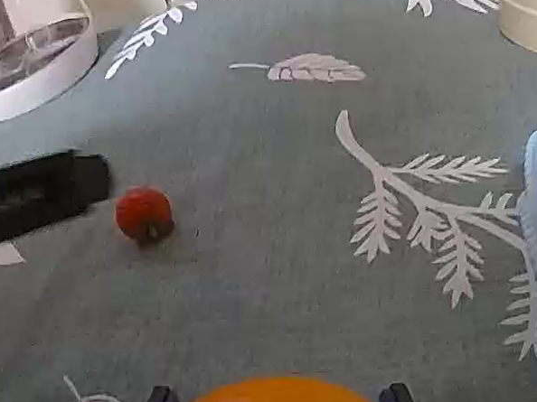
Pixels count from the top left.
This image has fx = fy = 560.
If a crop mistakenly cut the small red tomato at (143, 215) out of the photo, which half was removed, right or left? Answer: left
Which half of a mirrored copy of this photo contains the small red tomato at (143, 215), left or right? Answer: right
